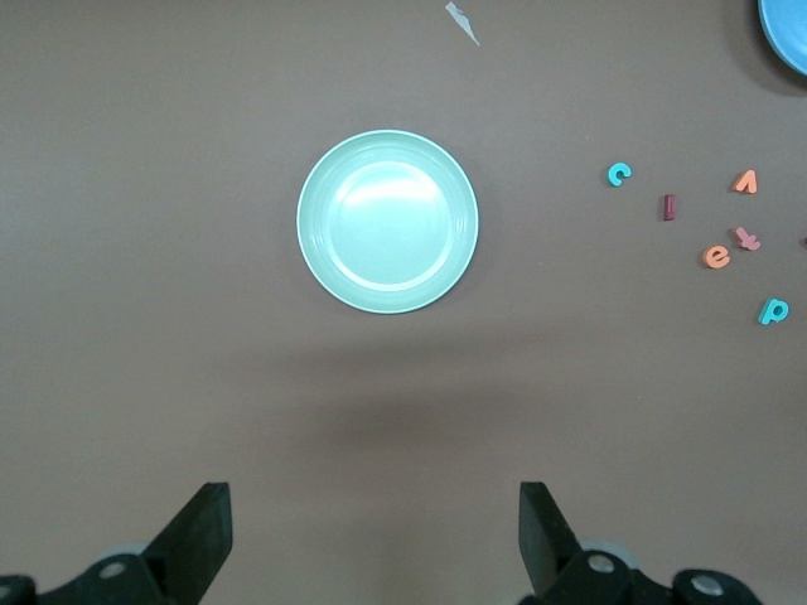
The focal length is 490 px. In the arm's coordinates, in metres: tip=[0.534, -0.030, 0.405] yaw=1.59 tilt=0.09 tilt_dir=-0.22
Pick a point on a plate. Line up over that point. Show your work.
Plate: at (387, 214)
Going straight down, the gripper lands at: (405, 300)
Error right in the image ≈ -0.019 m
Error up in the image ≈ 0.096 m
Image right, in the arm's axes = (cos(yaw), sin(yaw)) = (cos(1.59), sin(1.59)) = (-0.019, 1.000)
Image up, in the arm's axes = (-sin(yaw), cos(yaw)) = (-1.000, -0.019)
Move = error right × image right + error up × image up = -0.019 × (-0.019, 1.000) + 0.096 × (-1.000, -0.019) = (-0.096, -0.021) m
Goal = tip + move = (0.534, -0.030) + (-0.096, -0.021) = (0.438, -0.051) m
Distance to move = √((-0.096)² + (-0.021)²) = 0.098 m
Lined up before moving (within 0.02 m)? 0.098 ≥ 0.02, so no
